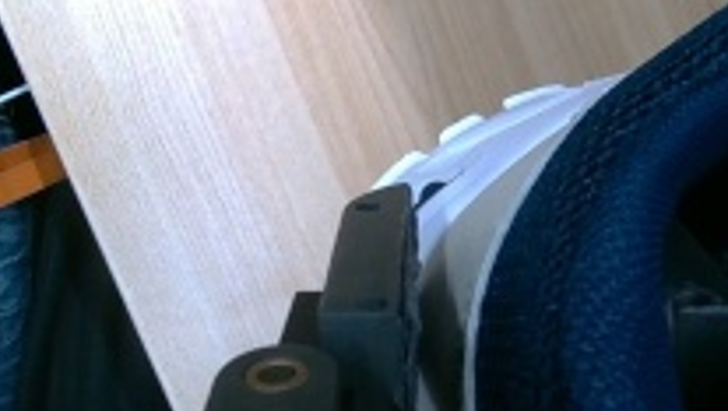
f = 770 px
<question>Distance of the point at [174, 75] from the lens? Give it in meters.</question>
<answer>About 0.264 meters</answer>
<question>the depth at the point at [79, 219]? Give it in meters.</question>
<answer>About 0.313 meters</answer>
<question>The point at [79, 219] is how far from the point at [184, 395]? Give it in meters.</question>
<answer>About 0.091 meters</answer>
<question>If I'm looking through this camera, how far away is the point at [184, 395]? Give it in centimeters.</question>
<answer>About 26.5 centimeters</answer>
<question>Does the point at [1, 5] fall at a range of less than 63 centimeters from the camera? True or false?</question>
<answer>True</answer>
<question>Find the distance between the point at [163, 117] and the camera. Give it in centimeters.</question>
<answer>About 26.5 centimeters</answer>
